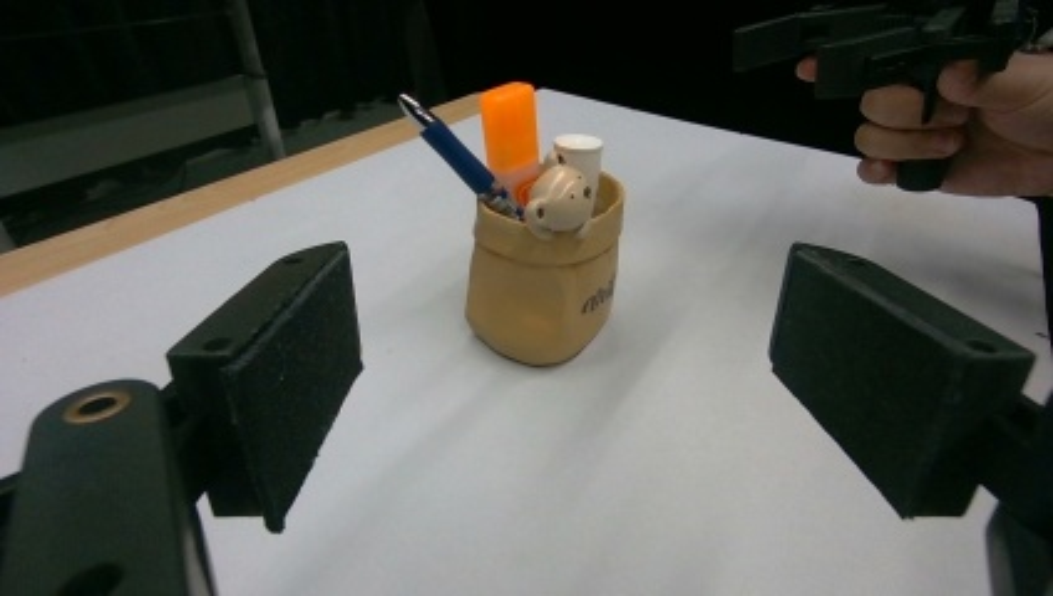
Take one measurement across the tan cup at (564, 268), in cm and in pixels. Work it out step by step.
Physical span ≈ 7.0 cm
Edges: (473, 259), (614, 274)
Apparent span = √((614 - 473)² + (274 - 259)²) = 142 px
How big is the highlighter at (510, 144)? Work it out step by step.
Physical span ≈ 5.1 cm
Edges: (506, 85), (515, 197)
Apparent span = √((515 - 506)² + (197 - 85)²) = 112 px
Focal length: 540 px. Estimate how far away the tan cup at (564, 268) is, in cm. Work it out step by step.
Depth = focal length × physical span / apparent span = 540 × 7.0 / 142 = 26.6 cm
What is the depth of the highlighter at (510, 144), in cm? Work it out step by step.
Depth = focal length × physical span / apparent span = 540 × 5.1 / 112 = 24.6 cm
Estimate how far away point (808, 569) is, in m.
0.194
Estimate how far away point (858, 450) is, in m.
0.086
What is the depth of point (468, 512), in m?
0.211
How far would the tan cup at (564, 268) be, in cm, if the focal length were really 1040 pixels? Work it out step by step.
Depth = focal length × physical span / apparent span = 1040 × 7.0 / 142 = 51.3 cm
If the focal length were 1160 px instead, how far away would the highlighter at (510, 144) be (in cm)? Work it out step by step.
Depth = focal length × physical span / apparent span = 1160 × 5.1 / 112 = 52.8 cm
